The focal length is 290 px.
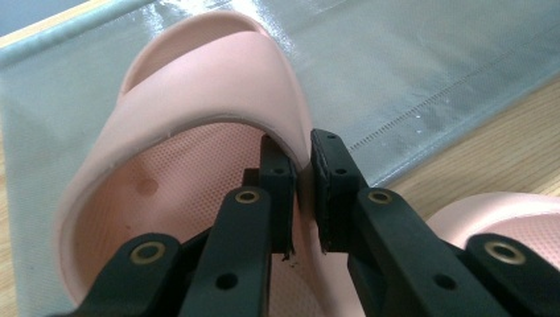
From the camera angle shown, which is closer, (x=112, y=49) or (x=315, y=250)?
(x=315, y=250)

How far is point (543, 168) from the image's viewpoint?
14.9 centimetres

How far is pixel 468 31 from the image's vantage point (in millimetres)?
197

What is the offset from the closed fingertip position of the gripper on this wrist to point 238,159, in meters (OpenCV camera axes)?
(-0.032, -0.002, 0.043)

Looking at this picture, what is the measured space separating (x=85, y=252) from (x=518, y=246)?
12.7 centimetres

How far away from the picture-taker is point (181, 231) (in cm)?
14.5

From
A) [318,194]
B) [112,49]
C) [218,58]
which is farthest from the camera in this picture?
[112,49]

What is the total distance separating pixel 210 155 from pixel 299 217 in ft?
0.26

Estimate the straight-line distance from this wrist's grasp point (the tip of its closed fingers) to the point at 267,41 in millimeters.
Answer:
74

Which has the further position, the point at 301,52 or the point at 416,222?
the point at 301,52

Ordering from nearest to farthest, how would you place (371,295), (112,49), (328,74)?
(371,295) → (328,74) → (112,49)

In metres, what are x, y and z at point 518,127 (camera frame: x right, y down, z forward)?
(0.135, -0.018, 0.161)

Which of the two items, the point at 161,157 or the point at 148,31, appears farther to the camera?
the point at 148,31

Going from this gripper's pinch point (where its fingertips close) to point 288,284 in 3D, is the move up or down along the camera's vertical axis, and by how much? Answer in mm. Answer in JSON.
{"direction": "down", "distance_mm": 43}

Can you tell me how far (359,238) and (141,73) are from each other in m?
0.14

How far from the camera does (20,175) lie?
0.600ft

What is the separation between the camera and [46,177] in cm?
17.9

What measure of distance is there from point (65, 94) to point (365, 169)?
0.22m

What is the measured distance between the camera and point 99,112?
0.652 feet

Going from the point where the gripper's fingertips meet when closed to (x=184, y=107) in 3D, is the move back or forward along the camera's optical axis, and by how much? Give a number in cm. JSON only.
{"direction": "back", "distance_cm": 2.3}

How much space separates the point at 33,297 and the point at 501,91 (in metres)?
0.28

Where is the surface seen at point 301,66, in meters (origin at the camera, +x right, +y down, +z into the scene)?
(0.015, -0.064, 0.198)

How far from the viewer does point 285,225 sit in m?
0.08

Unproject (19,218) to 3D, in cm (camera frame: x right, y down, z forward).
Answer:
(-15.4, 3.5, 16.8)

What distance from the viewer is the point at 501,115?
166 mm

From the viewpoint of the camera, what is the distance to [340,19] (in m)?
0.22

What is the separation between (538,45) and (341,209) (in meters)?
0.20
